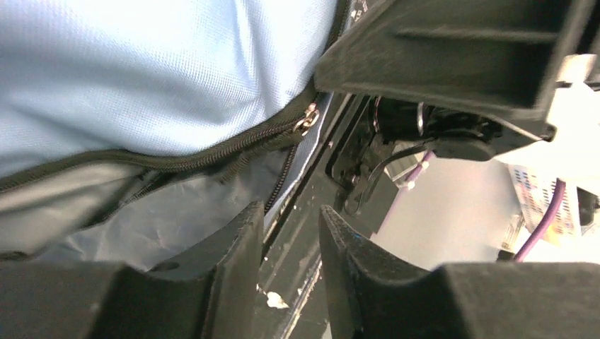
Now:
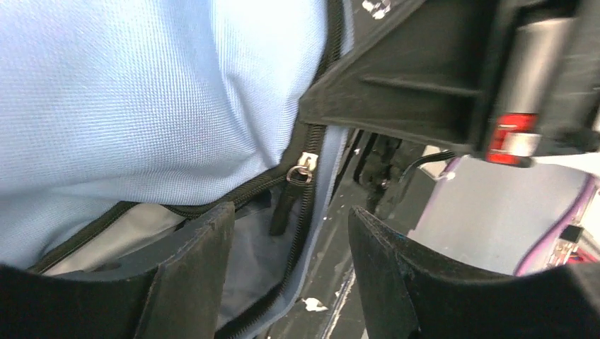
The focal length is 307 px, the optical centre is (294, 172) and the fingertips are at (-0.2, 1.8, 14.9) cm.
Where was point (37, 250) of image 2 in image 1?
out of view
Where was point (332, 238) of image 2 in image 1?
[300, 230]
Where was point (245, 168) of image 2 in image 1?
[245, 113]
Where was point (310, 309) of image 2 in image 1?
[271, 305]
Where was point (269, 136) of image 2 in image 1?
[278, 83]
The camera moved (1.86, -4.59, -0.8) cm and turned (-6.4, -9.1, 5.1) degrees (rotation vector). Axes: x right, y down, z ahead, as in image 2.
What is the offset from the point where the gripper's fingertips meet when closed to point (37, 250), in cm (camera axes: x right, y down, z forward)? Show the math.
Same point in image 1: out of view, so can't triangulate
Estimated depth ≈ 17.0 cm
Right of the camera ≈ -14.5 cm
Down from the camera ≈ 4.4 cm
From the fingertips = (right, down, depth) − fingertips = (-14.5, 4.4, 17.0) − (-0.2, 1.8, 14.9) = (-14.3, 2.6, 2.1) cm
Between the fingers? no
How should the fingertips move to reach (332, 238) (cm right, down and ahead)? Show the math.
Same point in image 1: (300, 230)
Lens distortion: small
With the camera's turn undone = (300, 230) rotated by (6.4, 9.1, -5.1) degrees = (353, 193)
Disparity in y = 193 − 238 = -45 px
Pixels from centre = 193 − 172 = 21 px
Depth = (focal length × move down − pixels from centre × move ahead) ÷ disparity = (307 × (-4.59) − 21 × (-0.8)) ÷ (-45) = (-1409.13 − (-16.8)) ÷ (-45) = -1392.33 ÷ (-45) = 30.9 cm
Right of the camera = (x − centre x) × depth ÷ focal length = (332 − 294) × 30.9 ÷ 307 = 3.8 cm
Down from the camera = (y − centre y) × depth ÷ focal length = (238 − 172) × 30.9 ÷ 307 = 6.6 cm
From the fingertips = (right, down, depth) − fingertips = (3.8, 6.6, 30.9) − (-0.2, 1.8, 14.9) = (4.0, 4.8, 16.0) cm
Between the fingers? no
